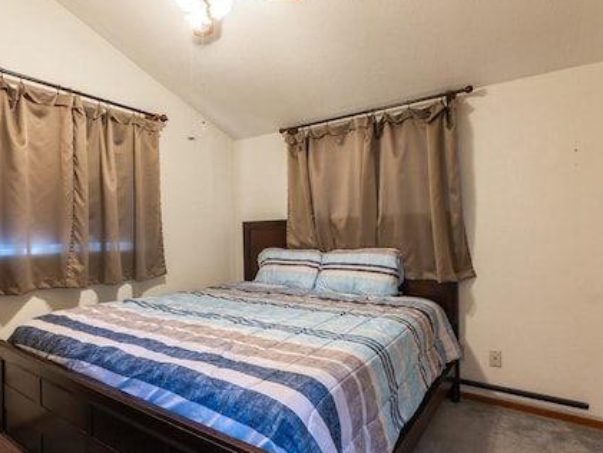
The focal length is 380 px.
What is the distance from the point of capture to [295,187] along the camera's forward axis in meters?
3.32

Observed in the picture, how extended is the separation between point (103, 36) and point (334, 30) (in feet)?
5.44

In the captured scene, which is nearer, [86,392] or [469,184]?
[86,392]

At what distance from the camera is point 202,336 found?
159 cm

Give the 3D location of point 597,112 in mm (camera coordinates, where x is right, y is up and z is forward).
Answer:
(1745, 669, 2340)

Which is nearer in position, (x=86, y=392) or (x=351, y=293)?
(x=86, y=392)

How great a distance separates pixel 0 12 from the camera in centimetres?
214

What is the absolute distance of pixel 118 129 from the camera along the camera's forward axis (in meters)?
2.70

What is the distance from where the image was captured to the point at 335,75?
2.70 meters

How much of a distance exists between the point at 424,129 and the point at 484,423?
1.97 meters

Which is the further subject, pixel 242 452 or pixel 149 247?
pixel 149 247

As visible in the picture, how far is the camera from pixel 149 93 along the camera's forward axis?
2.98m

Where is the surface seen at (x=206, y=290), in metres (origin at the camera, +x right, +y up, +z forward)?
(-0.73, -0.49, 2.82)

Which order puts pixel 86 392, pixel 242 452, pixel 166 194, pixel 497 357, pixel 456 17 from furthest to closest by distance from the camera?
pixel 166 194
pixel 497 357
pixel 456 17
pixel 86 392
pixel 242 452

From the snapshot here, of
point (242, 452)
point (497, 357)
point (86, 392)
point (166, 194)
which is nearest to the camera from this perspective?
point (242, 452)

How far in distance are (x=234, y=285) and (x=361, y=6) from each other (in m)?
2.09

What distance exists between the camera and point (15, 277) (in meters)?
2.10

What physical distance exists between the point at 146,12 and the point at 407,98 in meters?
1.87

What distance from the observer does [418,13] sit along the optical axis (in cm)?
212

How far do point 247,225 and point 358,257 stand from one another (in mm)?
1275

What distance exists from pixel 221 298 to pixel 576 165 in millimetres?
2359

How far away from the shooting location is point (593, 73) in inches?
92.4

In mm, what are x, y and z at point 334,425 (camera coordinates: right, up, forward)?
(95, -595, 1111)
